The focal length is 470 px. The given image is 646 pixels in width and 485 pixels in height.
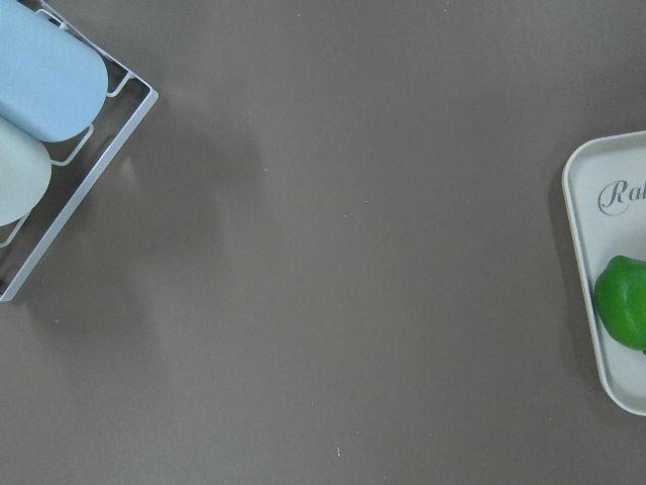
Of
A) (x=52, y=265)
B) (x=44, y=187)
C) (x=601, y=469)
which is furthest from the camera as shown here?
(x=52, y=265)

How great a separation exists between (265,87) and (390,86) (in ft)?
0.350

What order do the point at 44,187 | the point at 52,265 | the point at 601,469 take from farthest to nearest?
the point at 52,265
the point at 601,469
the point at 44,187

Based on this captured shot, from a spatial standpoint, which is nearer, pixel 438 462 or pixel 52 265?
pixel 438 462

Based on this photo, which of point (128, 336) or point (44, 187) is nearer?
point (44, 187)

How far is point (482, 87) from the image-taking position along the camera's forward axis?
1.298 ft

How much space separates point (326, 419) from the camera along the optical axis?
0.387 metres

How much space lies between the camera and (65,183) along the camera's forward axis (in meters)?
0.411

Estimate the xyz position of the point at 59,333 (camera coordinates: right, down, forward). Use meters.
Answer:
(-0.228, 0.077, 0.405)

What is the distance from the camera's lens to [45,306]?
16.02 inches

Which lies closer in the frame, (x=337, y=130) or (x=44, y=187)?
(x=44, y=187)

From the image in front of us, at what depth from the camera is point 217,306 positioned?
1.306 ft

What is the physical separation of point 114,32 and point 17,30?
0.463 feet

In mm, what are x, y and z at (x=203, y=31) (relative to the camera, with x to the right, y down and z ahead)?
(-105, -187, 412)

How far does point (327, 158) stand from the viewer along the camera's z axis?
39.9cm

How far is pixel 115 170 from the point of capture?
410 mm

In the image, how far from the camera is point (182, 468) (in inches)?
15.42

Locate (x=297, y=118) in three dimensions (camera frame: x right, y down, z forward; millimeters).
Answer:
(-23, -109, 403)

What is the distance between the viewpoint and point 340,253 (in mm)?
394

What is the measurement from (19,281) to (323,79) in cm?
31.5

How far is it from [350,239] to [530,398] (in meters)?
0.194

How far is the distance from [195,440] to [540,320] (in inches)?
11.86

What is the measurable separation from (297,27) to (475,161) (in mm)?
192
